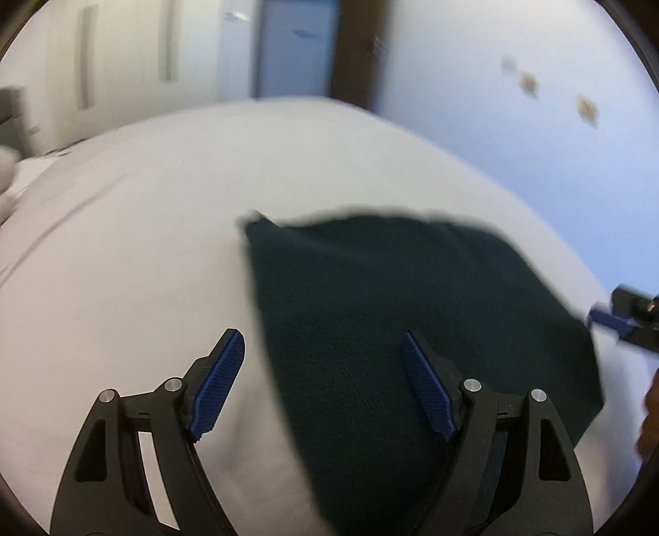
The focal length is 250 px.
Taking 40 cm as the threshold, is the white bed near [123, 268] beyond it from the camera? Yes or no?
No

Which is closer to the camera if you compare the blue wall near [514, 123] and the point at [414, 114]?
blue wall near [514, 123]

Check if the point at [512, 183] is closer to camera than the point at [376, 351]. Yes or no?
No

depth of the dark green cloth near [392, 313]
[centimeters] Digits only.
14.4

